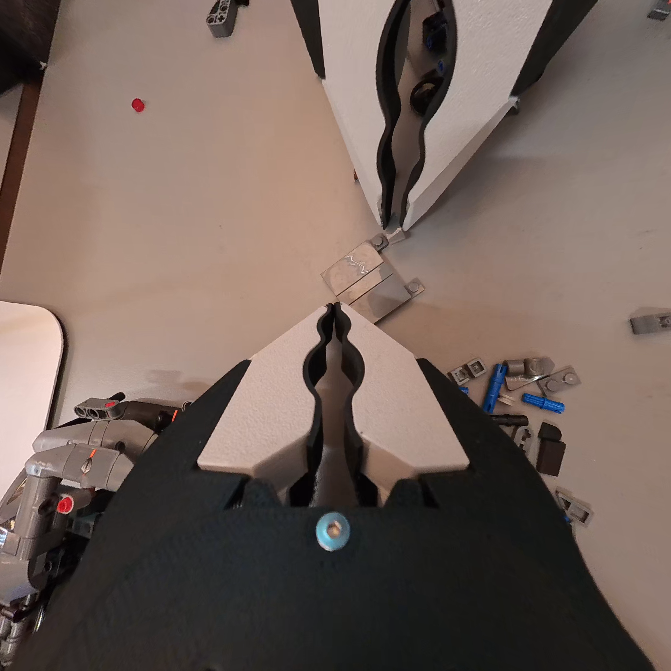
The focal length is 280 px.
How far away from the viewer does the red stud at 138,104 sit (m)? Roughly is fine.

0.20 metres.

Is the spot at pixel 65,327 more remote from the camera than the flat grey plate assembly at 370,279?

Yes.

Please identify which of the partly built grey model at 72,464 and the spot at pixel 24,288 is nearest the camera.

The partly built grey model at 72,464.

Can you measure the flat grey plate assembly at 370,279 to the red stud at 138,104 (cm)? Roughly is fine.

21 centimetres.

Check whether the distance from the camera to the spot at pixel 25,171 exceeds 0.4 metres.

No.

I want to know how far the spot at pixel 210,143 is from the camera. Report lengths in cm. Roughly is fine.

19 centimetres.

